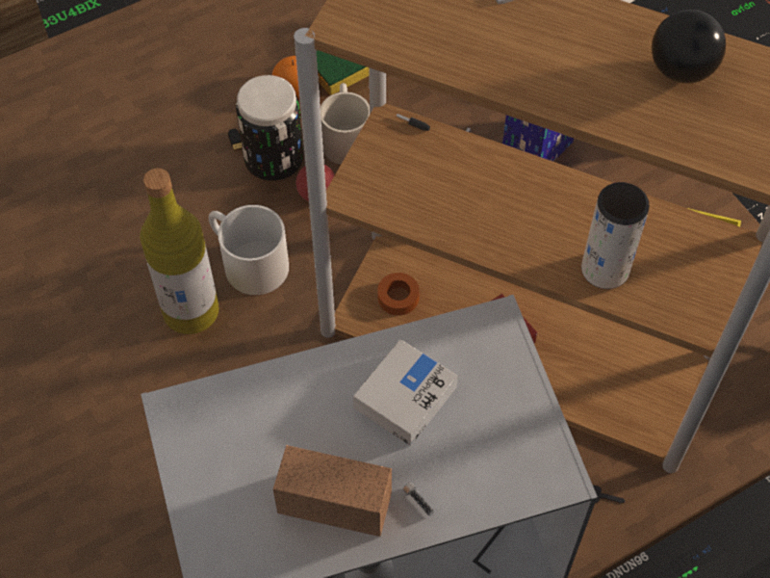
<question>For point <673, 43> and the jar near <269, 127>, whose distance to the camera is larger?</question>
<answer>jar near <269, 127></answer>
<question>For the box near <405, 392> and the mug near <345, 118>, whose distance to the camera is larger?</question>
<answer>mug</answer>
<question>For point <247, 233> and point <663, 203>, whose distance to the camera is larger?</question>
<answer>point <247, 233></answer>
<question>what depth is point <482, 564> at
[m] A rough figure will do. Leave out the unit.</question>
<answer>1.6</answer>
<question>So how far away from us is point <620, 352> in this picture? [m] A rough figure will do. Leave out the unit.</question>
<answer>1.7</answer>
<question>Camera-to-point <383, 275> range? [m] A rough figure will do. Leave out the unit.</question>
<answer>1.8</answer>
